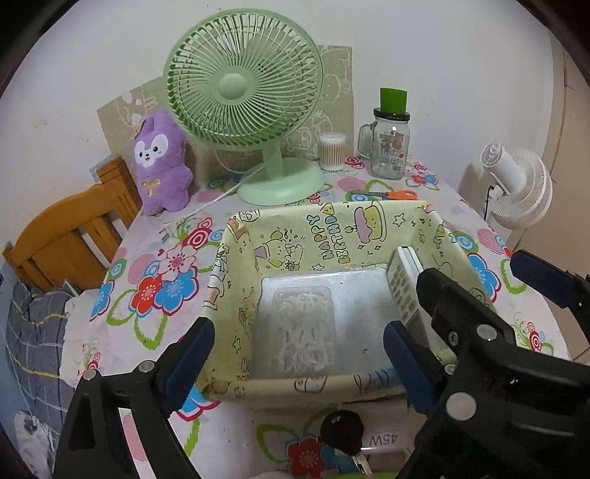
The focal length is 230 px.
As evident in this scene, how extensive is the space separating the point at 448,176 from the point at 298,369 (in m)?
0.752

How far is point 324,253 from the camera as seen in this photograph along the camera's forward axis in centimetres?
22.8

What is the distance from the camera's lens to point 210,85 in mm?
199

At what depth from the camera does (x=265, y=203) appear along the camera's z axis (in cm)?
38.4

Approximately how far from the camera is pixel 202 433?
0.149m

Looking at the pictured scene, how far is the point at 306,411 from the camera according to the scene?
0.164 meters

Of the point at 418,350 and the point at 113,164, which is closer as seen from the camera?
the point at 418,350

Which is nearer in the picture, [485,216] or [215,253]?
[215,253]

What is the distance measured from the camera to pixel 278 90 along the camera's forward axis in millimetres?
215

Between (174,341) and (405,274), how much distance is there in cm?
25.7

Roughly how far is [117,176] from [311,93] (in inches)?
18.05

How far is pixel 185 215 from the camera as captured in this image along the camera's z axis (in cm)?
39.5

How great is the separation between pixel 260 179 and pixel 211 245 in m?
0.164

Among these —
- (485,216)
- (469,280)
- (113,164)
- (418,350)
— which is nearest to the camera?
(418,350)

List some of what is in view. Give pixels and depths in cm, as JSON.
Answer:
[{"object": "remote", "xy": [404, 287], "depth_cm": 20.1}, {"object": "basket", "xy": [332, 217], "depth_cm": 20.4}]

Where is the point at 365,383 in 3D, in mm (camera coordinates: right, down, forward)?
(32, 60, 93)

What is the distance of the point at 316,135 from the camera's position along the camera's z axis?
1.542 feet

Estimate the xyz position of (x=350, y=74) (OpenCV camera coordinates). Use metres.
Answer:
(0.117, -0.404, 0.371)
